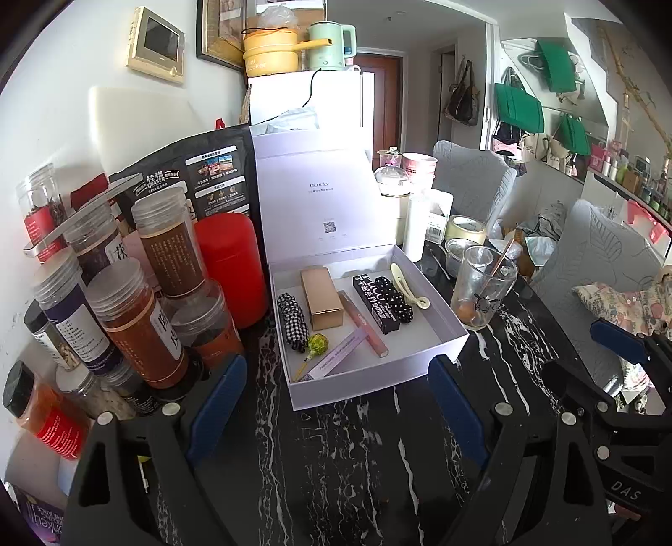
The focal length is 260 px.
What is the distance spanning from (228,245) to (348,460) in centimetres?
27.8

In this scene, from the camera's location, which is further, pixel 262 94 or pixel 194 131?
pixel 262 94

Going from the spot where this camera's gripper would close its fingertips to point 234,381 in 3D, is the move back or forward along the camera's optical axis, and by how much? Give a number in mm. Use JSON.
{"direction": "back", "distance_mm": 32}

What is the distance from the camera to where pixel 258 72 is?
0.72 m

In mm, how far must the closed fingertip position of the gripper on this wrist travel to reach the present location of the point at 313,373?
136

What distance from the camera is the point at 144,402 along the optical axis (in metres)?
0.21

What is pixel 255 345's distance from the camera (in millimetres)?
344

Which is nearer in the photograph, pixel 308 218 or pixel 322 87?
pixel 308 218

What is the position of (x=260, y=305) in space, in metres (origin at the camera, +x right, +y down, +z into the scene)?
(-0.109, 0.032, 0.366)

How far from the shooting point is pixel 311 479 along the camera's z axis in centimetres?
20.6

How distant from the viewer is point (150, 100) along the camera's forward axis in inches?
12.21

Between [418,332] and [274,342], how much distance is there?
20.7 centimetres

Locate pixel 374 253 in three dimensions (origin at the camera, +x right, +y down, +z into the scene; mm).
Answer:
(69, -54, 442)

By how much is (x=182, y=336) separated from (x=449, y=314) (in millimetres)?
325

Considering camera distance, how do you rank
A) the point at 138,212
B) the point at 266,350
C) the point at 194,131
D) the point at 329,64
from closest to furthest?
the point at 138,212 → the point at 266,350 → the point at 194,131 → the point at 329,64

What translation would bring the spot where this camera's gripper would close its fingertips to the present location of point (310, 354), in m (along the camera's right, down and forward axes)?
(-0.030, 0.052, 0.179)

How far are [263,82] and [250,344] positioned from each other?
0.98m

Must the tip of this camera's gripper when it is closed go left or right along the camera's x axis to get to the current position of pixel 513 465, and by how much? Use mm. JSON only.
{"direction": "right", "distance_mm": 47}

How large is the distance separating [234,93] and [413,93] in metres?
2.97

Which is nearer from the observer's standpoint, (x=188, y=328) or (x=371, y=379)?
(x=188, y=328)

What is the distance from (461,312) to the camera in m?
0.35

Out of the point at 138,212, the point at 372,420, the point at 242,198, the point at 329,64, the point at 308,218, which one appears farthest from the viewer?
the point at 329,64

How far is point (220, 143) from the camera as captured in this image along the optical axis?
0.33 meters

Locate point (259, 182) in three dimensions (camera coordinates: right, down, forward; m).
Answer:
(-0.137, -0.187, 0.432)

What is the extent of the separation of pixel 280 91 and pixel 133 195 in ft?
2.66

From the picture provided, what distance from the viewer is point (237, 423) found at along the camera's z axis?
252mm

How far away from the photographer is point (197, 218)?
345 mm
